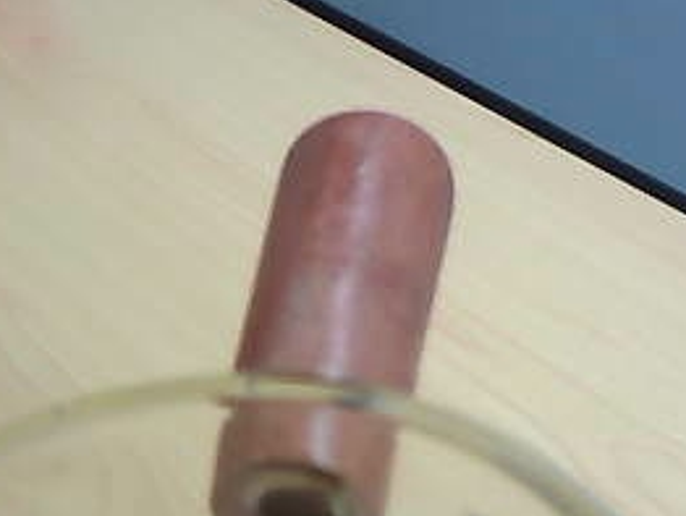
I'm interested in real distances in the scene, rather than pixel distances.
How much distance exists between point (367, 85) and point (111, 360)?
1.045 ft

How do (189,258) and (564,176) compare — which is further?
(564,176)

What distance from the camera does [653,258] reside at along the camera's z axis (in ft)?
2.097

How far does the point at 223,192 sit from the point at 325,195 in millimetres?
561

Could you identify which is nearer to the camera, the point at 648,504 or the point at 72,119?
the point at 648,504

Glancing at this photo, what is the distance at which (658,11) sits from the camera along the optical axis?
6.244 ft

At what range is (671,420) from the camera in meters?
0.531

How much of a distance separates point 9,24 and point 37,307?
0.324 meters

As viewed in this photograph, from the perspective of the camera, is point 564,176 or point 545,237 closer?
point 545,237

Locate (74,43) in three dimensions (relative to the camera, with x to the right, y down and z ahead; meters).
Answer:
(-0.179, -0.143, 0.809)

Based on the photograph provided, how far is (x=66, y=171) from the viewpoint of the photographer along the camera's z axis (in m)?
0.674

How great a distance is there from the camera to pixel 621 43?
1.986 meters

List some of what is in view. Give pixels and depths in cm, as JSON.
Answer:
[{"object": "reddish-brown handle", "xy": [333, 313], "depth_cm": 9.9}]

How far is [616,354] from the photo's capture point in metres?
0.567

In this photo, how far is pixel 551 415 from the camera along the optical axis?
527 mm

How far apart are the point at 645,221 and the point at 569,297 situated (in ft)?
0.314

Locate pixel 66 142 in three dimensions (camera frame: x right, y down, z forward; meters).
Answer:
(-0.159, -0.066, 0.699)

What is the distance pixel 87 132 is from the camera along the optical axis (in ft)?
2.337
